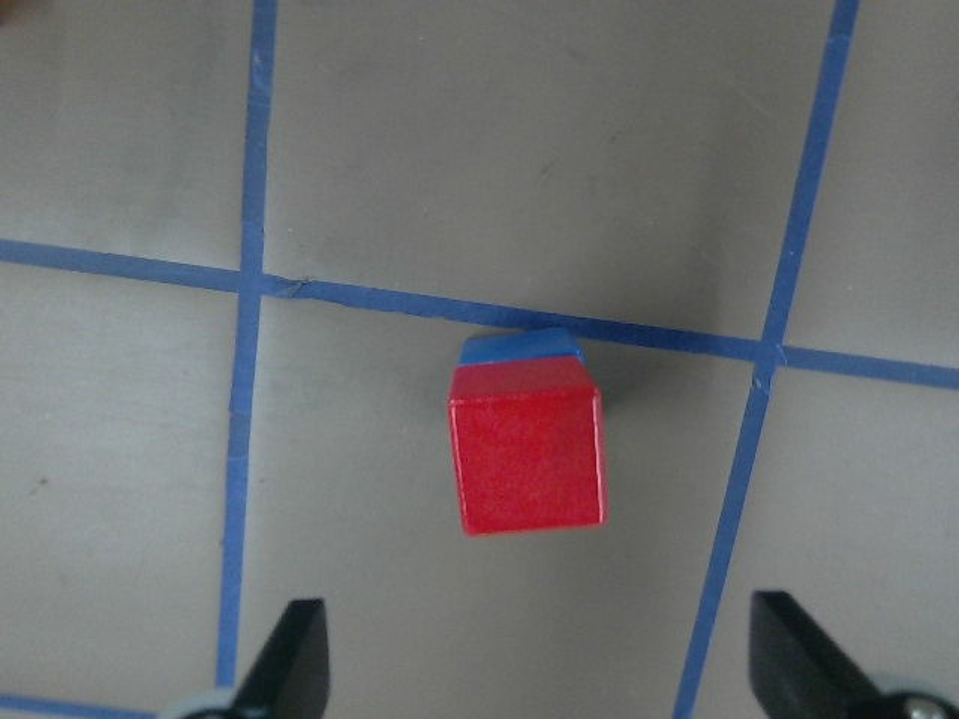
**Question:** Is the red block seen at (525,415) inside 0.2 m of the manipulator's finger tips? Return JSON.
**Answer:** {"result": true}

